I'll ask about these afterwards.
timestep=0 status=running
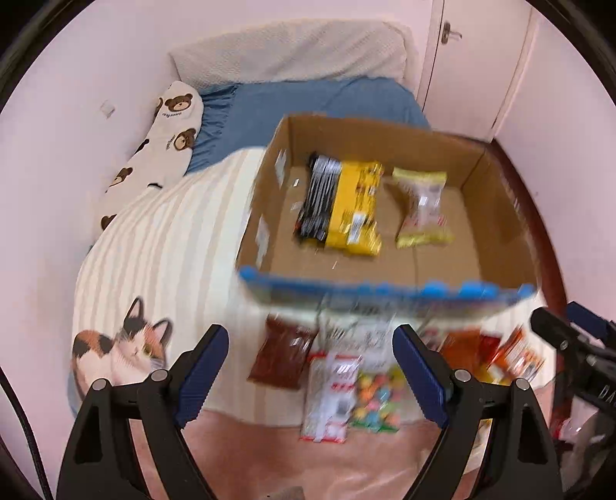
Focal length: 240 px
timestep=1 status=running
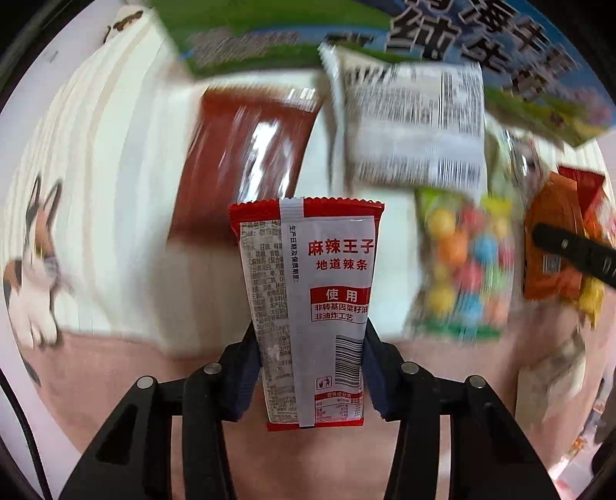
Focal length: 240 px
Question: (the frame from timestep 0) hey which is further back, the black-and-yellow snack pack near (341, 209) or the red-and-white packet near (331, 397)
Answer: The black-and-yellow snack pack

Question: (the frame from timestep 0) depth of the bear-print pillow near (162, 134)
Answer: Approx. 91.5 centimeters

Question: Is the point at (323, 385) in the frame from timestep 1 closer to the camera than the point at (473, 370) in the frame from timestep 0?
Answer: Yes

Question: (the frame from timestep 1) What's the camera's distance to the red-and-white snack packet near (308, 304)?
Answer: Approx. 8.9 centimeters

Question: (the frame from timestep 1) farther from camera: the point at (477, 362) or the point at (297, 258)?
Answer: The point at (477, 362)

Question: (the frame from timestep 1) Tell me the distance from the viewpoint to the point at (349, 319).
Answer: Approx. 9.1 centimeters

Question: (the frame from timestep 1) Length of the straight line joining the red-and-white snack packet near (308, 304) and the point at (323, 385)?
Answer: Approx. 4.3 centimeters

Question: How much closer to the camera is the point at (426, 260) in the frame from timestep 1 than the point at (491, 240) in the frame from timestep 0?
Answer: 18.4 centimeters

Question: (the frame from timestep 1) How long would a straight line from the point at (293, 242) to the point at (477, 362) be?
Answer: Approx. 13.0 centimeters

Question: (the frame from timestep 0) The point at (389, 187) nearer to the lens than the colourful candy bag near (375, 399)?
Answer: No

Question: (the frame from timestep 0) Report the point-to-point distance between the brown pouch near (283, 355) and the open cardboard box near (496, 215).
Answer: Approx. 37.1 centimeters

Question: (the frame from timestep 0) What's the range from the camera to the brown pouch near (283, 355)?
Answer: Approx. 26.4 centimeters

